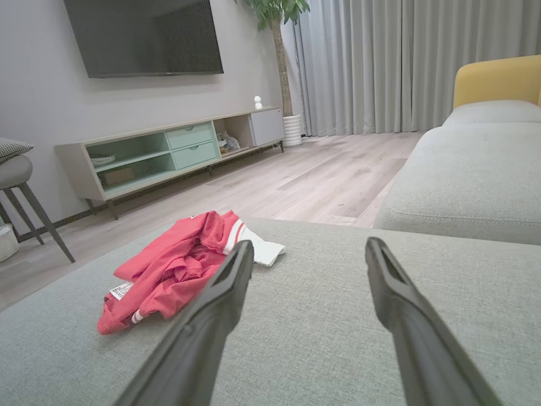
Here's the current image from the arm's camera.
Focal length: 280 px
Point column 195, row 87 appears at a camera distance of 2.70 metres.
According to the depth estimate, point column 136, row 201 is 2.26 metres from the camera.
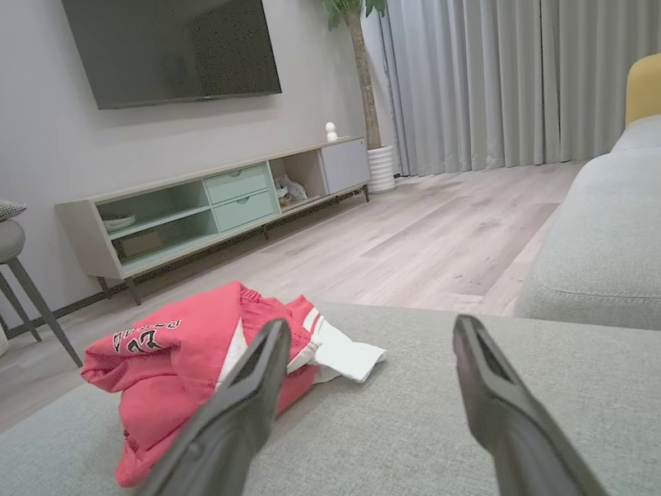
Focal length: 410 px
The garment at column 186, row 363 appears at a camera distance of 0.28 metres.
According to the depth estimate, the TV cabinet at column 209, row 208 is 2.22 metres from the camera.
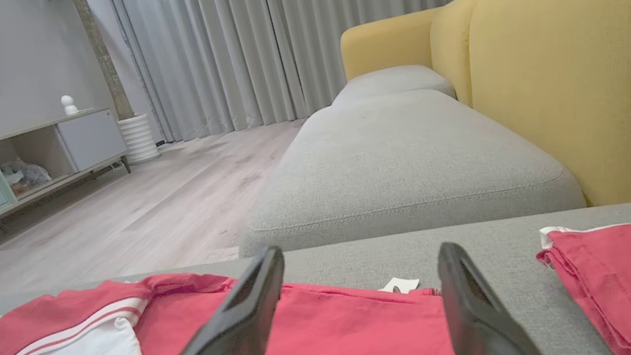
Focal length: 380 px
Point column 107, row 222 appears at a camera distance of 1.98 metres.
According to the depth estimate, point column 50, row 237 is 1.95 metres from the camera.
